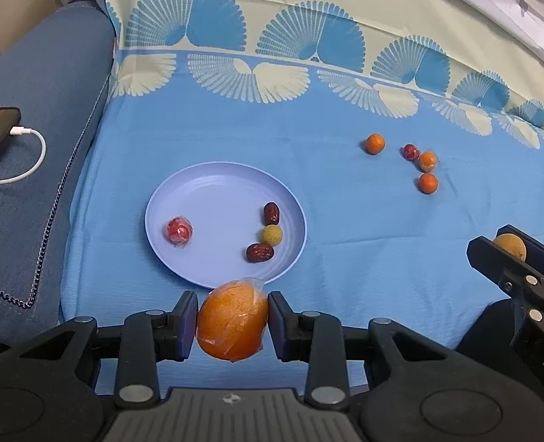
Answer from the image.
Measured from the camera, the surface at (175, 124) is 0.534 m away.
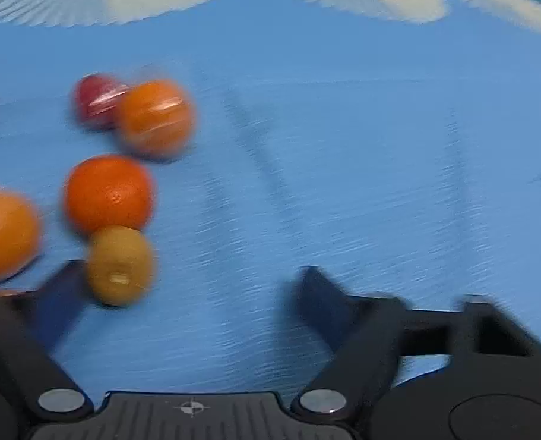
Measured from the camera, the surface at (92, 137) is 0.215 m away.
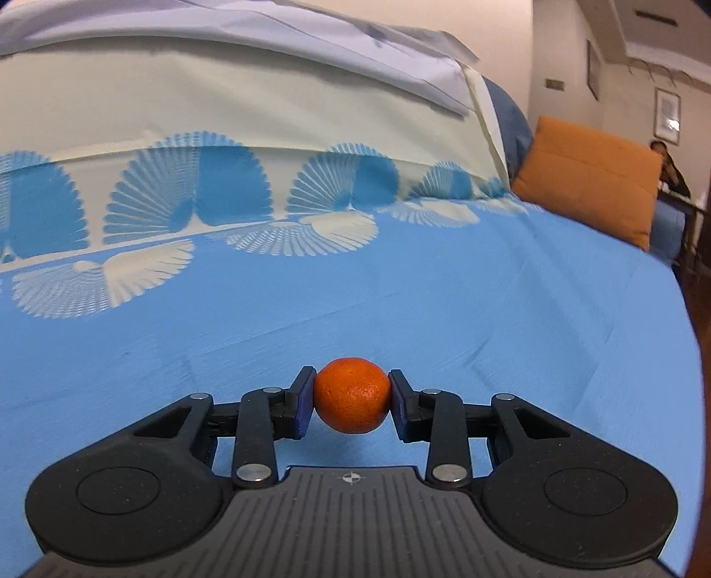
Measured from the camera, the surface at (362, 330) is 0.273 m away.
